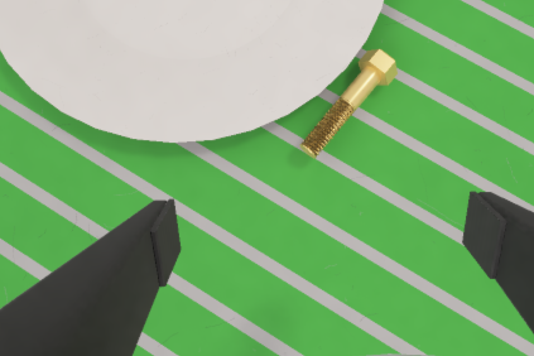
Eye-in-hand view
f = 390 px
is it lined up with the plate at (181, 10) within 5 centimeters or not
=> no
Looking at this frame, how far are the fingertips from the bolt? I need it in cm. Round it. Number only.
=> 12
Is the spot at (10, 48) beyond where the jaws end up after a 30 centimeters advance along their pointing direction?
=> no
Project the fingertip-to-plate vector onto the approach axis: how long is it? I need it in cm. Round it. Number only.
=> 14
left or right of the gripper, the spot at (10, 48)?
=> left
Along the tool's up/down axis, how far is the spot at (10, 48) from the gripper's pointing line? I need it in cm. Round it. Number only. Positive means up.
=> 4
